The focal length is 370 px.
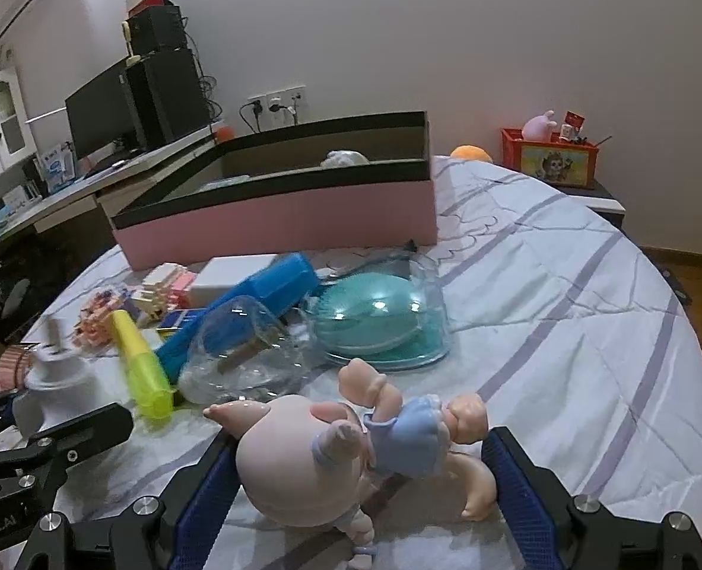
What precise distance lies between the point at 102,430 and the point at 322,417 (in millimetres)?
108

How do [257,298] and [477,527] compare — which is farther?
[257,298]

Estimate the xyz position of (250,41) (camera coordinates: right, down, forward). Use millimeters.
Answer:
(-399, -985, 1178)

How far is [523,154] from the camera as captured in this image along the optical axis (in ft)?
3.51

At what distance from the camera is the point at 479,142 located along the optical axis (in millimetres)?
1276

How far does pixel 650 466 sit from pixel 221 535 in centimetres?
16.2

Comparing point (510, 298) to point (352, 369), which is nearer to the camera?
point (352, 369)

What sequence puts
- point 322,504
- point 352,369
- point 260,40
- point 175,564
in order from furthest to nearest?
point 260,40
point 352,369
point 322,504
point 175,564

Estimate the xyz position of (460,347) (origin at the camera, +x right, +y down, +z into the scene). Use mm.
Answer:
(50, 28, 159)

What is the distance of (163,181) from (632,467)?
44.1 centimetres

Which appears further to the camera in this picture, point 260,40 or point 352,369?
point 260,40

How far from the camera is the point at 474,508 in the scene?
0.09 metres

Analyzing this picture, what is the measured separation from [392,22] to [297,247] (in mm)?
1249

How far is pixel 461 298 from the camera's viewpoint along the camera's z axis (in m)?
0.19

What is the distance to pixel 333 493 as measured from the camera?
0.272 ft

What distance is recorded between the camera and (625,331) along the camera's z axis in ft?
0.48

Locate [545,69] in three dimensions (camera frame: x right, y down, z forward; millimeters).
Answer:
(696, -832, 1039)

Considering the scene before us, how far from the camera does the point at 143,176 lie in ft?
3.32

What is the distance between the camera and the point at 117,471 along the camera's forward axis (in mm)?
128

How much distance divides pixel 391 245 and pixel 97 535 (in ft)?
0.76

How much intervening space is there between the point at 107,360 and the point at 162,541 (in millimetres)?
187

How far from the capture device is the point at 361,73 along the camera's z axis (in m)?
1.21

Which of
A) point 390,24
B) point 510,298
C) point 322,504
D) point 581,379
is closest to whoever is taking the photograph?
point 322,504
